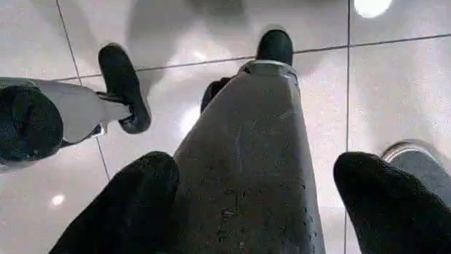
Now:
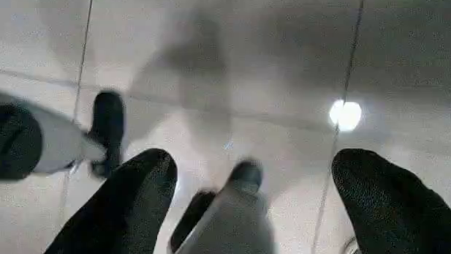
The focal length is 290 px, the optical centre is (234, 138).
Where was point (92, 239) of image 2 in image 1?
on the gripper
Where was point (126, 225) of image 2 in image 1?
on the gripper
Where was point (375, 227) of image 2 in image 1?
on the gripper
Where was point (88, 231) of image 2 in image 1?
on the gripper
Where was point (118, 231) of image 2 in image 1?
on the gripper
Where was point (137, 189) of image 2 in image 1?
on the gripper
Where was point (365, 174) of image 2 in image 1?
on the gripper
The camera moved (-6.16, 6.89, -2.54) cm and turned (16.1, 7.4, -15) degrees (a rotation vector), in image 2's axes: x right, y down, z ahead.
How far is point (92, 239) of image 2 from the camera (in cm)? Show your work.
In image 1: it moves with the camera, so can't triangulate
Estimated depth ≈ 5.5 cm
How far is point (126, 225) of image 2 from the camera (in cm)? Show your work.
In image 1: it moves with the camera, so can't triangulate
Estimated depth ≈ 6.0 cm
